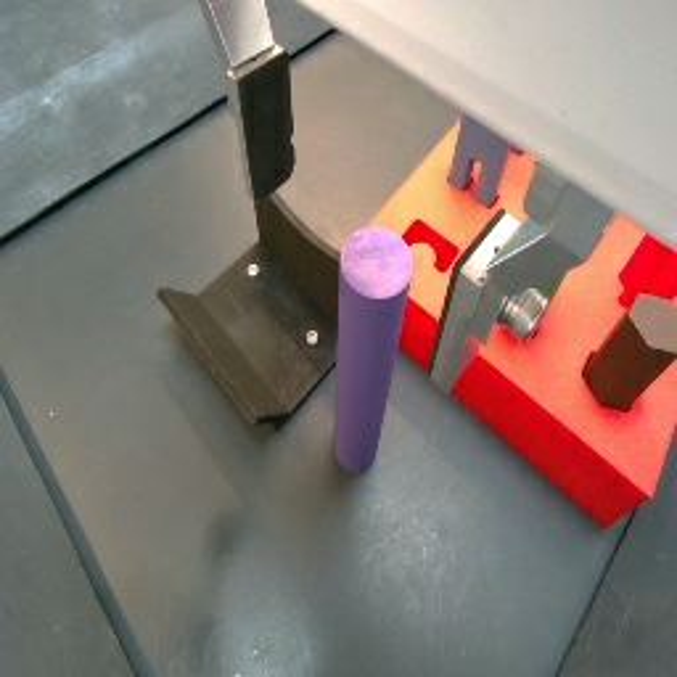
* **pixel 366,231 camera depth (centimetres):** 19
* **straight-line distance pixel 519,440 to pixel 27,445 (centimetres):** 36
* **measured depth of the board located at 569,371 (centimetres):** 27
